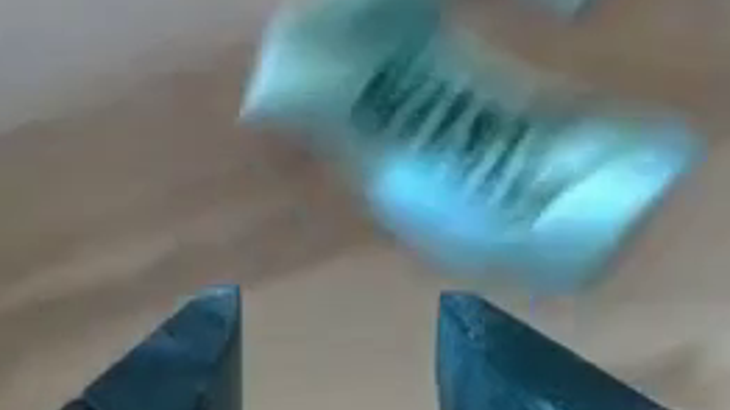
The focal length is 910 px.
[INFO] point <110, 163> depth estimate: 13.2 cm.
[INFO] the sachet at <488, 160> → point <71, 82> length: 6.2 cm.
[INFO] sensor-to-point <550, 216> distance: 13.7 cm.
